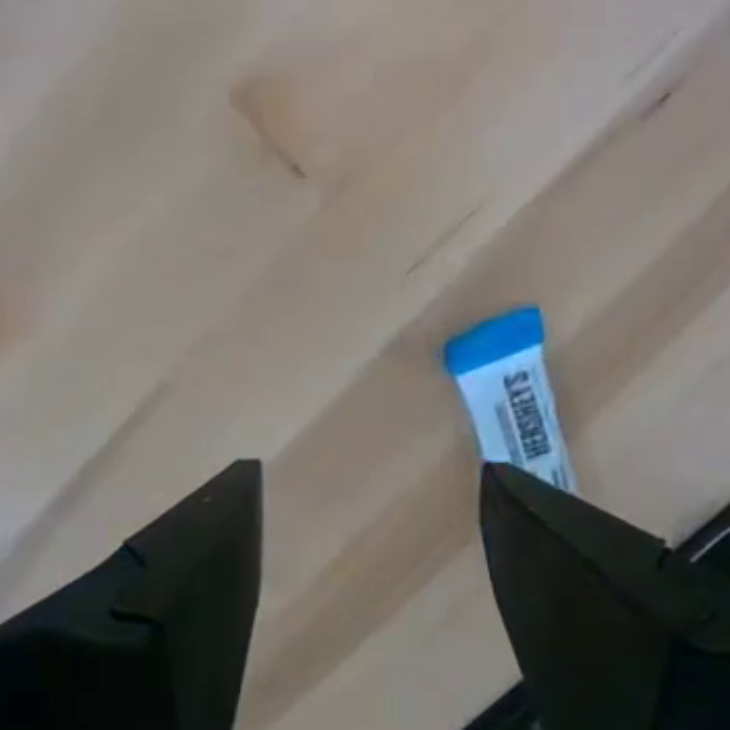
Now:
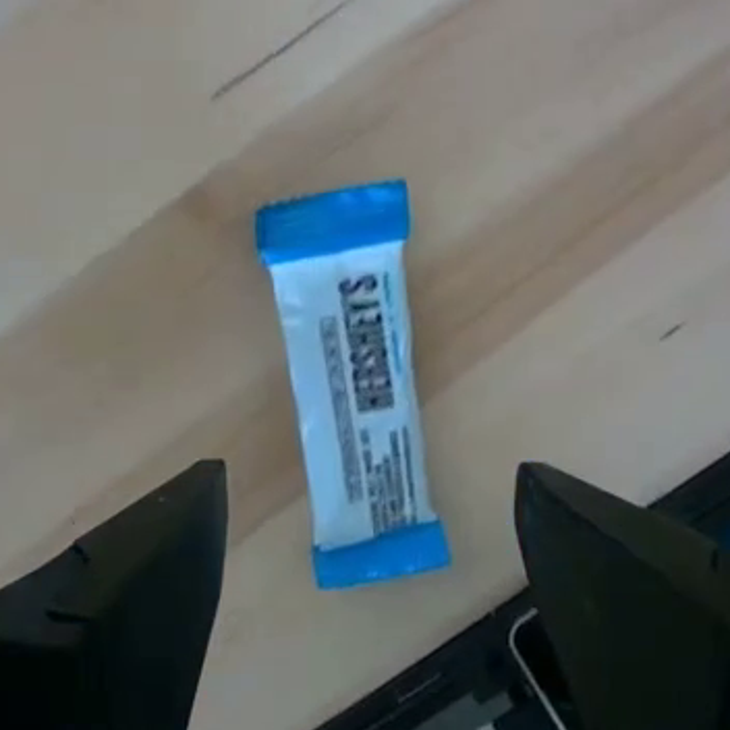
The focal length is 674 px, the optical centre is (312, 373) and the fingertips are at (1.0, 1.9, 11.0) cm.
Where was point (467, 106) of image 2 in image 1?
[570, 248]
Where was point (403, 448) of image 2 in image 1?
[561, 477]
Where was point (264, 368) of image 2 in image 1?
[457, 438]
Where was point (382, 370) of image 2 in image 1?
[540, 430]
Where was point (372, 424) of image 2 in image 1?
[537, 464]
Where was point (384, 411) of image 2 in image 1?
[544, 455]
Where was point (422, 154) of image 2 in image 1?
[545, 283]
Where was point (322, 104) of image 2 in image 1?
[476, 266]
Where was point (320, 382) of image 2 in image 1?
[500, 446]
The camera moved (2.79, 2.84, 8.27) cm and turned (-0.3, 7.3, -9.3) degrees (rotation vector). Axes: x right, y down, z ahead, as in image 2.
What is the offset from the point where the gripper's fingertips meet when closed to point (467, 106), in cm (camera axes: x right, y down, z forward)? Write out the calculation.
In image 1: (570, 248)
Lens distortion: small
Corrected for the turn = (570, 248) rotated by (0.3, -7.3, 9.3) degrees = (492, 284)
Disparity in y = 284 - 106 = 178 px
Pixels from centre = 284 - 373 = -89 px
Depth = (focal length * move down - pixels from centre * move ahead) / disparity = (674 * 2.84 - (-89) * 8.27) / 178 = (1914.16 - (-736.03)) / 178 = 2650.19 / 178 = 14.9 cm
Right of the camera = (x - centre x) * depth / focal length = (467 - 312) * 14.9 / 674 = 3.4 cm
Down from the camera = (y - centre y) * depth / focal length = (106 - 373) * 14.9 / 674 = -5.9 cm
Offset = (right, down, depth) - fingertips = (3.4, -5.9, 14.9) - (1.0, 1.9, 11.0) = (2.4, -7.8, 3.9) cm
Is that point where the fingertips would close? no
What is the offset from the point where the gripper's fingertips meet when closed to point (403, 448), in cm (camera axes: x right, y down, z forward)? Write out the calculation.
In image 1: (561, 477)
Lens distortion: small
Corrected for the turn = (561, 477) rotated by (0.3, -7.3, 9.3) degrees = (449, 500)
Disparity in y = 500 - 448 = 52 px
Pixels from centre = 500 - 373 = 127 px
Depth = (focal length * move down - pixels from centre * move ahead) / disparity = (674 * 2.84 - 127 * 8.27) / 52 = (1914.16 - 1050.29) / 52 = 863.87 / 52 = 16.6 cm
Right of the camera = (x - centre x) * depth / focal length = (403 - 312) * 16.6 / 674 = 2.2 cm
Down from the camera = (y - centre y) * depth / focal length = (448 - 373) * 16.6 / 674 = 1.8 cm
Offset = (right, down, depth) - fingertips = (2.2, 1.8, 16.6) - (1.0, 1.9, 11.0) = (1.2, -0.1, 5.6) cm
Is that point where the fingertips would close? no
